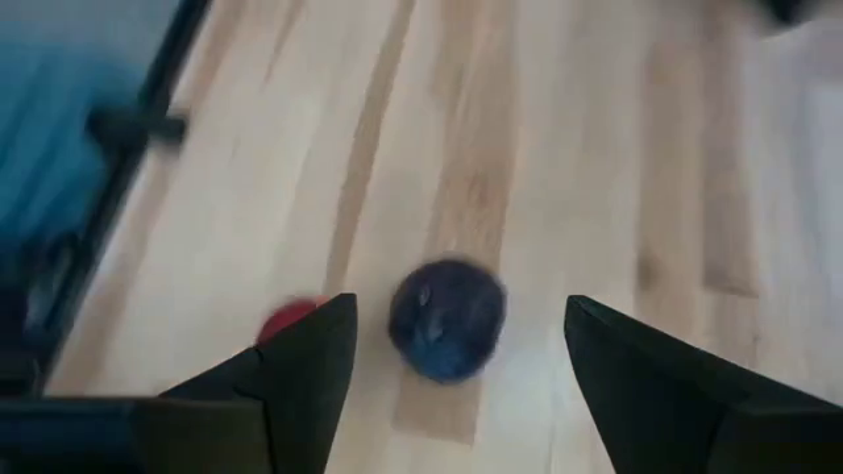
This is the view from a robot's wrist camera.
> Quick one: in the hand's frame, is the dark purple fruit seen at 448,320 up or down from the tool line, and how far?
It's 5 cm down.
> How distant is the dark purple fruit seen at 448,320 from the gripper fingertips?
Distance is 9 cm.
